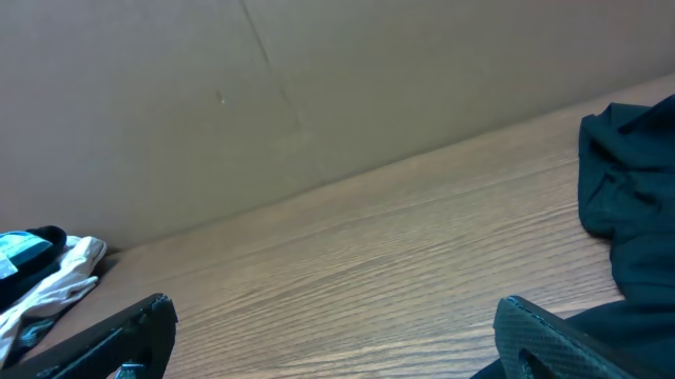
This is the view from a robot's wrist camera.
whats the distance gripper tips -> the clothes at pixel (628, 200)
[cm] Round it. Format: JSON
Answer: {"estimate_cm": 35}
